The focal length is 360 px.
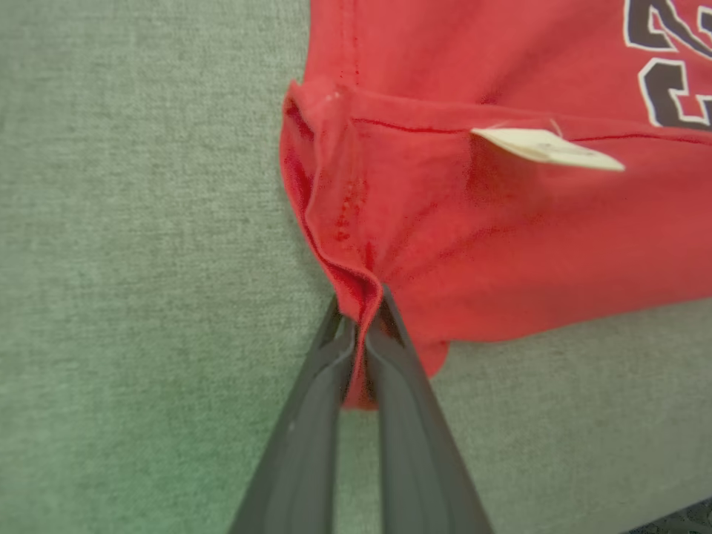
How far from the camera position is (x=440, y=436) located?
0.061 m

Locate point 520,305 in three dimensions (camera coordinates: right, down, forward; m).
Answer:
(0.053, 0.013, 0.115)

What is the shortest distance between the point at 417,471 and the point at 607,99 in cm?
16.3

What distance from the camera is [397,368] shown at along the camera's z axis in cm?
7.3

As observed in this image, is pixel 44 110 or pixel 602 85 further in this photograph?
pixel 602 85

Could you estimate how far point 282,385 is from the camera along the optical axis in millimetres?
95

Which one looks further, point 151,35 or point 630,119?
point 630,119

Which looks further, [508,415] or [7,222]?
[508,415]

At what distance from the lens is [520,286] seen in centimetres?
11.4

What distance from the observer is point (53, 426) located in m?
0.082

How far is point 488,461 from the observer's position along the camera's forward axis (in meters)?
0.106

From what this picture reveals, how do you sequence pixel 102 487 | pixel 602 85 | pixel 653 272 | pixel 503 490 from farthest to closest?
pixel 602 85 → pixel 653 272 → pixel 503 490 → pixel 102 487

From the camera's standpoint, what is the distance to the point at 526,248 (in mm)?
118

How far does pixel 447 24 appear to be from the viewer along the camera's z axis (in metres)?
0.132

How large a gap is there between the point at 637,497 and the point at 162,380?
0.519ft

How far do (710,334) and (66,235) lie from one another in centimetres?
21.8

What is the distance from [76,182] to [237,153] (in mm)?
43

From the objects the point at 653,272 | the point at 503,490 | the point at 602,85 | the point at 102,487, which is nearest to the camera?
the point at 102,487

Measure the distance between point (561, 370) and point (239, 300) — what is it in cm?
10.4

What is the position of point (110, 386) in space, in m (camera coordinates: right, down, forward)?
(-0.061, 0.030, 0.087)

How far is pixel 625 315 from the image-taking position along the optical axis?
12.5cm

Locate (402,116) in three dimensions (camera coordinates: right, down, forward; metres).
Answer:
(0.014, -0.045, 0.111)

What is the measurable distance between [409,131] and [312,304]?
0.195 ft
